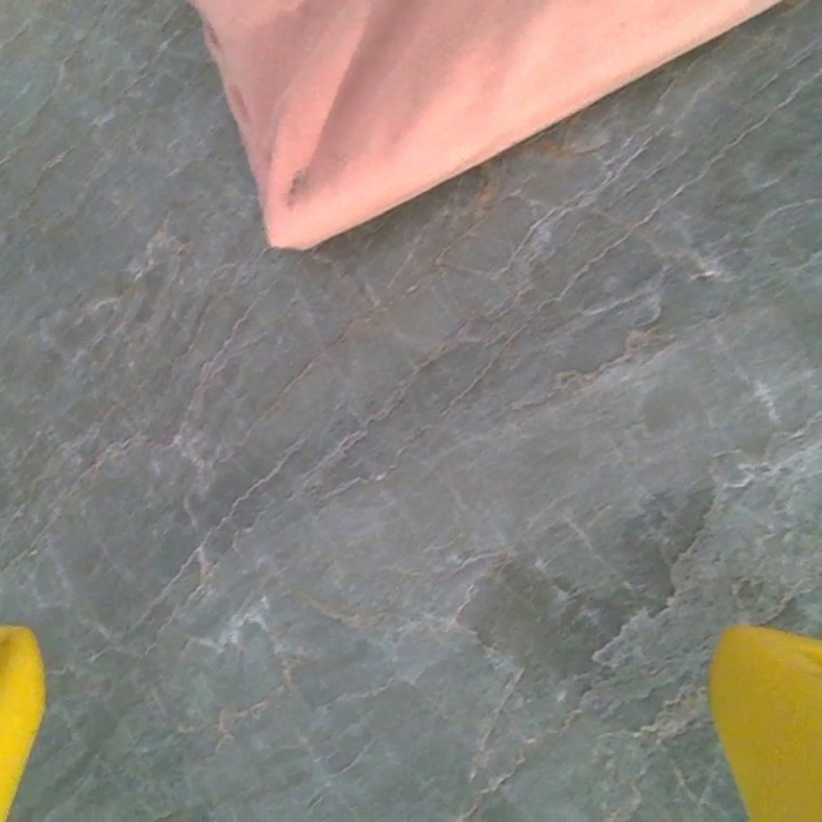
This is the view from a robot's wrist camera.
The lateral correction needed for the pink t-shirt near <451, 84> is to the right.
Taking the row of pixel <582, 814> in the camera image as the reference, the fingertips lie above it.
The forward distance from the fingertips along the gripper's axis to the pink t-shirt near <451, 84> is 15.1 cm.
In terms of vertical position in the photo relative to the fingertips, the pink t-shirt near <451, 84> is further up.
